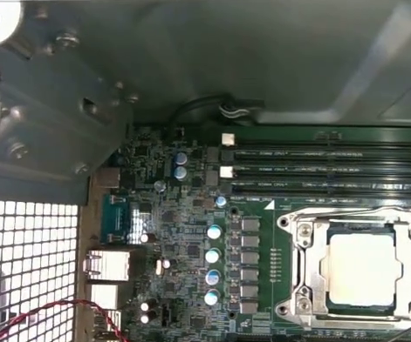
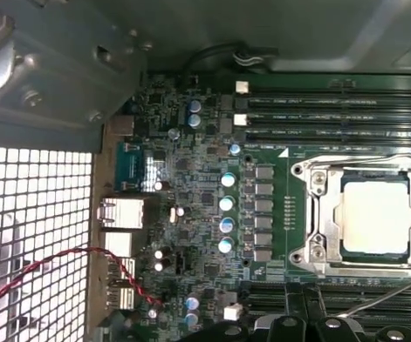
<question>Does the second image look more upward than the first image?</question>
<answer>no</answer>
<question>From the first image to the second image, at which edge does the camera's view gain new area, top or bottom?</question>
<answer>bottom</answer>
